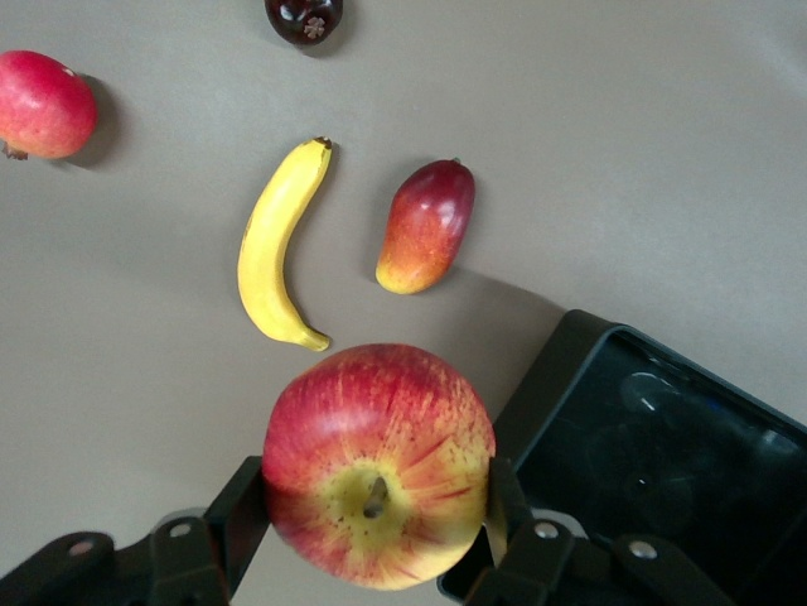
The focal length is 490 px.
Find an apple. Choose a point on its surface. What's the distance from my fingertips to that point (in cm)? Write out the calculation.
Where the fingertips would meet: at (376, 493), depth ≈ 16.4 cm
Apple: at (378, 462), depth ≈ 12.9 cm
Forward = object depth - fingertip depth = 12.9 - 16.4 = -3.5 cm
Right of the fingertips ≈ 0.3 cm
Down from the fingertips ≈ -2.1 cm
Distance = √(forward² + right² + down²) = √((-3.5)² + 0.3² + (-2.1)²) = 4.1 cm
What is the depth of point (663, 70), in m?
0.416
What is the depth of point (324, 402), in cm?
13.5
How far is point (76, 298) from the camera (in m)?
0.476
